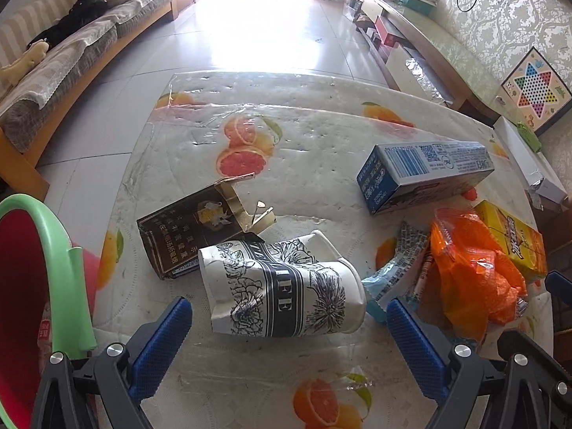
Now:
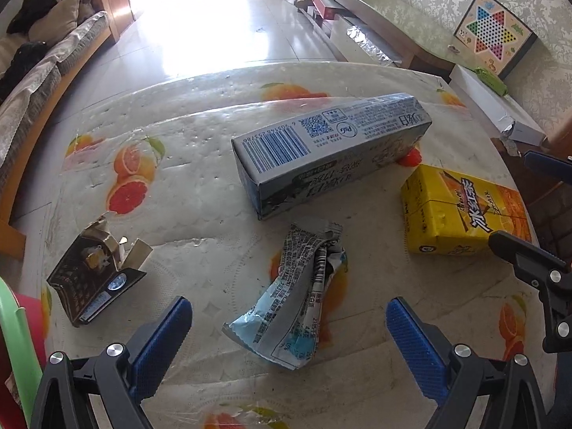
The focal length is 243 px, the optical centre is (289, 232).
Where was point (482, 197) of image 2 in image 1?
[519, 233]
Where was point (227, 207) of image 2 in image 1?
[344, 198]
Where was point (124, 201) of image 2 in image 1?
[239, 167]
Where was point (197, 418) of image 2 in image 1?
[290, 384]
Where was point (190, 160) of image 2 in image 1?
[309, 149]
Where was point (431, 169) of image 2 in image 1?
[490, 205]
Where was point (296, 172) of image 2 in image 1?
[419, 184]
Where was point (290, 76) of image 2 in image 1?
[385, 101]
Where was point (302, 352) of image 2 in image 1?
hidden
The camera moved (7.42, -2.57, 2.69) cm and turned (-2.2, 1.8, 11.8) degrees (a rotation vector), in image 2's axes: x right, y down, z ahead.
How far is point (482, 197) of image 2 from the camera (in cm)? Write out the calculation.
Same point in image 1: (519, 233)
Lens distortion: too large to triangulate
Estimated depth ≈ 14.2 cm
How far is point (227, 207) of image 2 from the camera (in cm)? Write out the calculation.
Same point in image 1: (344, 198)
Lens distortion: small
With the camera's turn undone = (344, 198) rotated by (2.2, -1.8, -11.8) degrees = (327, 179)
Disparity in x = 327 − 227 = 100 px
Pixels from centre = 327 − 289 = 38 px
Depth = (focal length × move right − pixels from centre × move ahead) ÷ disparity = (243 × 7.42 − 38 × 2.69) ÷ 100 = (1803.06 − 102.22) ÷ 100 = 1700.84 ÷ 100 = 17.0 cm
